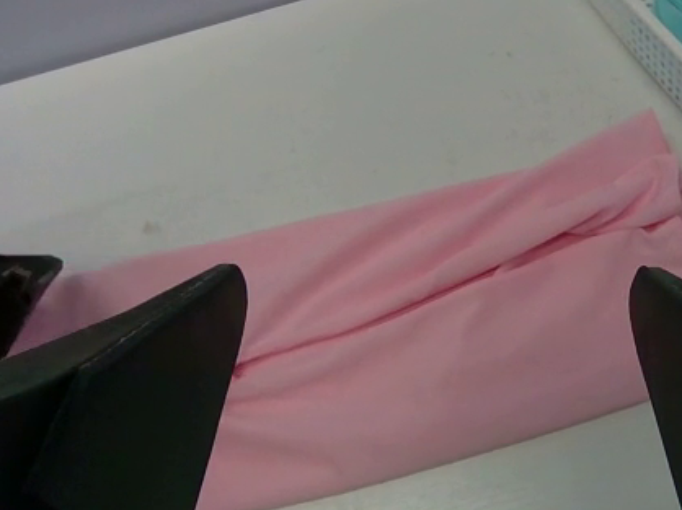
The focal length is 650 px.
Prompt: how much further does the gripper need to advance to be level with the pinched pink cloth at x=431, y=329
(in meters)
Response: 0.141

